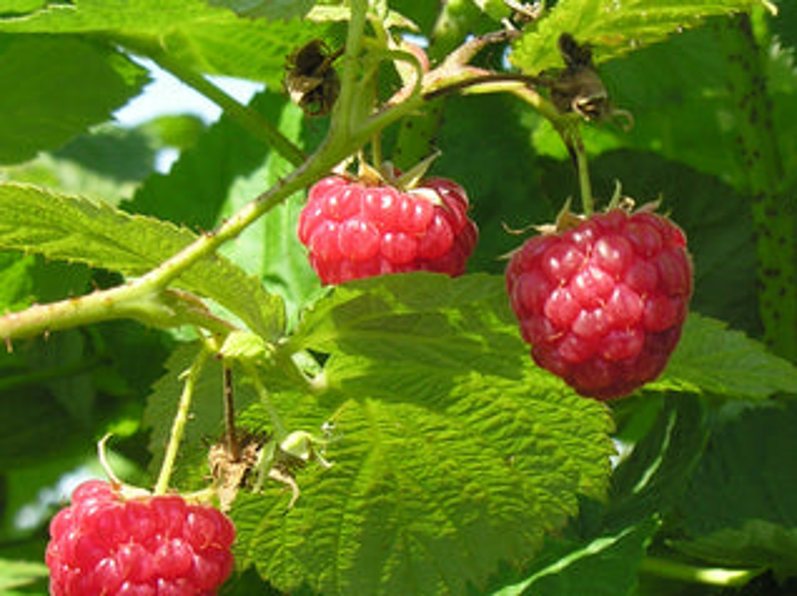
Input: Which of the plant stem near <765, 191> and the raspberry near <136, 567> is the camera farther from?
Output: plant stem
Input: Which of the point at <730, 354> and the point at <119, 409> is the camera farther from?
Output: point at <119, 409>
Input: Depth reading at the raspberry leaf near <422, 454>? Measure in mm.
Output: 281
Input: Roughly how far is the point at <119, 409> from the plant stem near <765, 191> in the actual scene? Measure in mm.
Output: 107
Input: The red raspberry near <602, 299> is how far from the camera? Measure in mm.
Output: 261
Input: How far away does the point at <647, 8> sit from the point where this was shot? Measure in mm.
Output: 258
